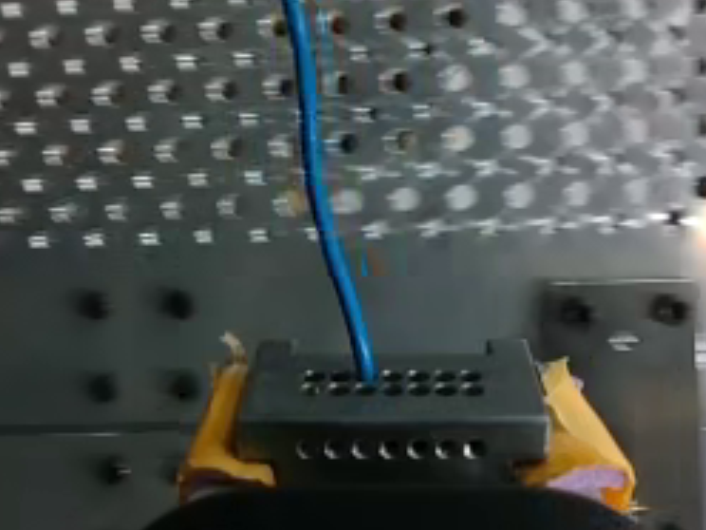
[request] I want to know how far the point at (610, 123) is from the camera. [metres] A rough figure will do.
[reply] 0.28 m
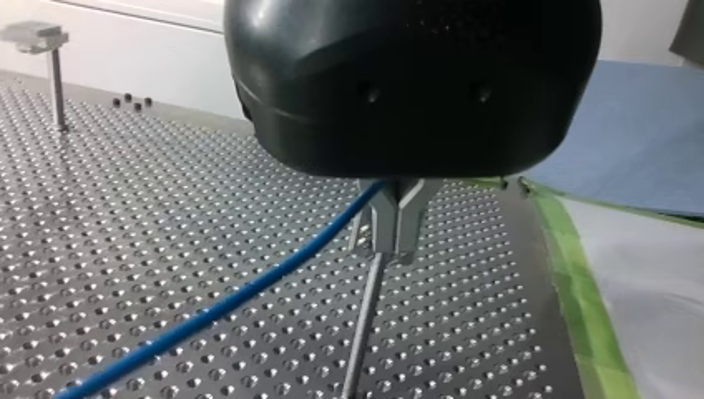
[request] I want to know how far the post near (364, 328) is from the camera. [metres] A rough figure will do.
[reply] 0.27 m
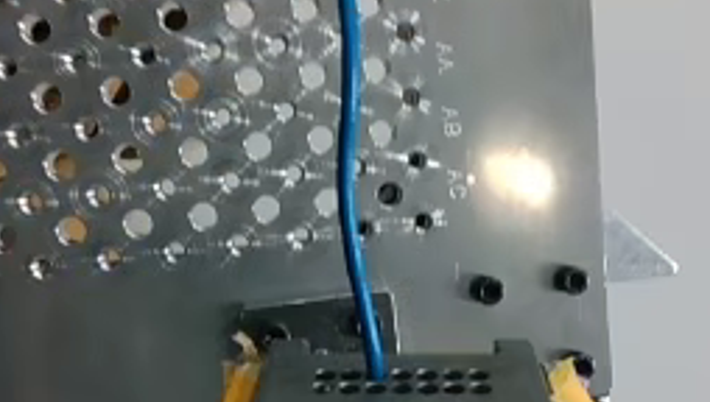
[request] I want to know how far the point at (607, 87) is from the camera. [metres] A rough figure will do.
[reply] 0.30 m
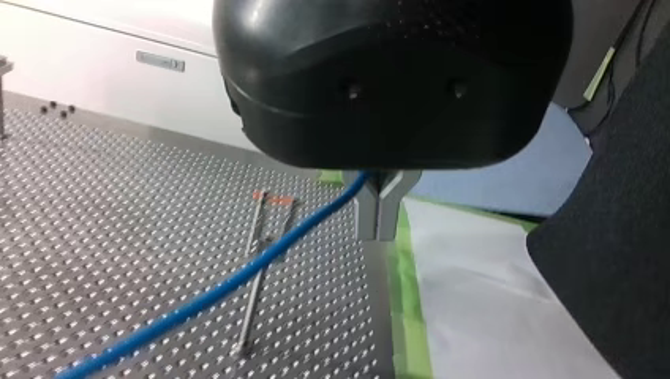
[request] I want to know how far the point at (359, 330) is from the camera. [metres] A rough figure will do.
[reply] 0.52 m
